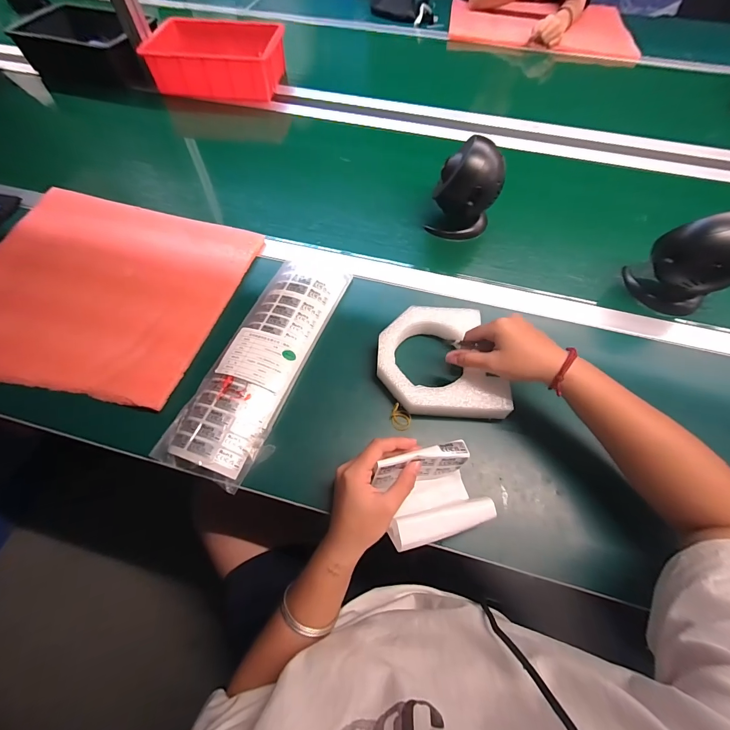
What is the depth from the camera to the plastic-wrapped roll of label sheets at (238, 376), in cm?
47.2
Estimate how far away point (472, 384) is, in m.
0.434
